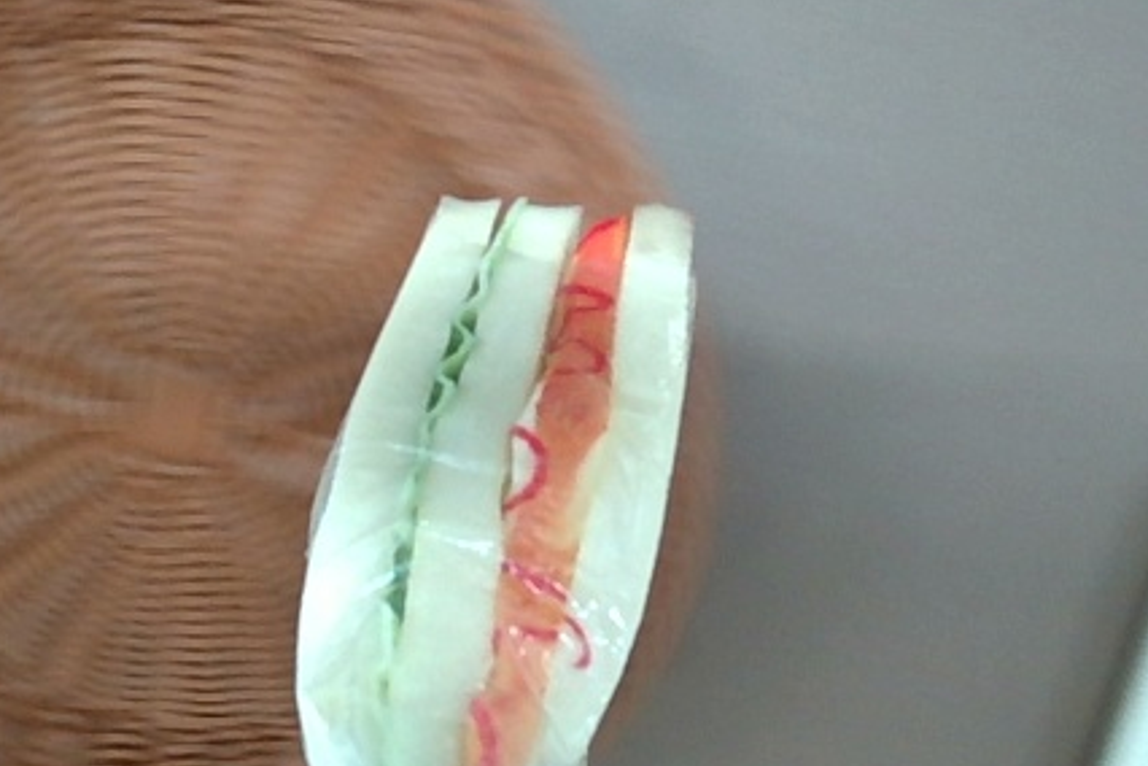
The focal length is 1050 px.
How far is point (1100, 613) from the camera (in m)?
0.33
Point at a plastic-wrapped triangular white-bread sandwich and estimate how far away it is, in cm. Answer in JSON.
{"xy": [483, 546], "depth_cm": 13.0}
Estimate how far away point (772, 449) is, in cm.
31.9
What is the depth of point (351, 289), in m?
0.30
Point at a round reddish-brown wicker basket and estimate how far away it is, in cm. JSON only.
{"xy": [66, 130], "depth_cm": 29.4}
